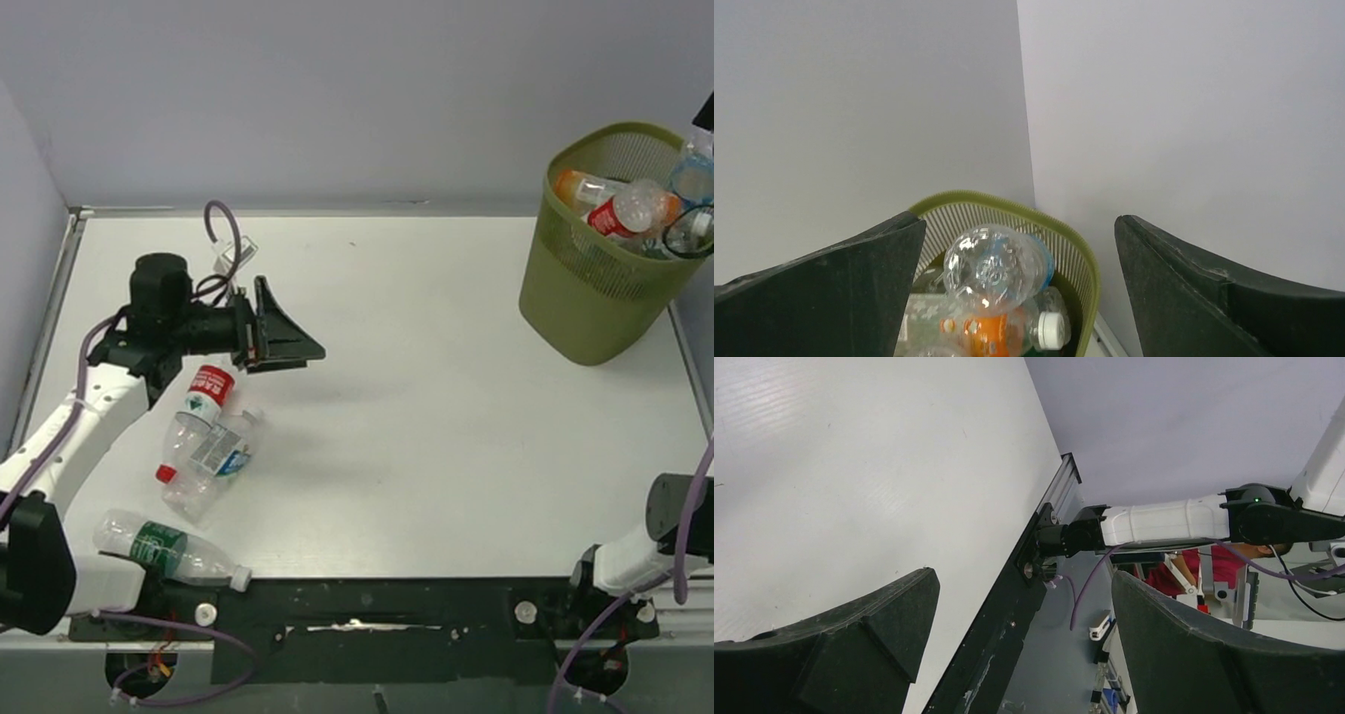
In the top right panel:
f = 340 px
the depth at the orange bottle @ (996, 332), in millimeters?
The orange bottle @ (996, 332) sits about 283 mm away.
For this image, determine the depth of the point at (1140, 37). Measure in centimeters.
It's 32.2 cm away.
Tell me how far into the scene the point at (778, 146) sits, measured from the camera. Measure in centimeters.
The camera is 38.5 cm from the point at (778, 146).
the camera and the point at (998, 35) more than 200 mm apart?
Yep
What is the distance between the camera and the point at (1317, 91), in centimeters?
It's 22.8 cm away.
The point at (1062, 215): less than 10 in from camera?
Nope
